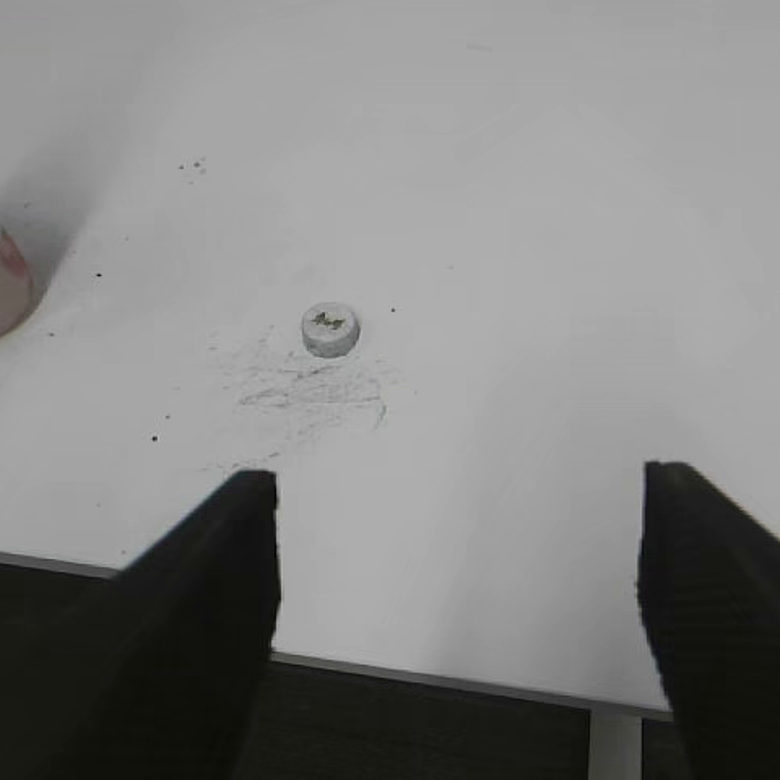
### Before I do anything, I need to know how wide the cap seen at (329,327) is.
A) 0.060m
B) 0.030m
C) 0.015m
B) 0.030m

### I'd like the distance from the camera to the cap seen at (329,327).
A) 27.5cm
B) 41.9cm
B) 41.9cm

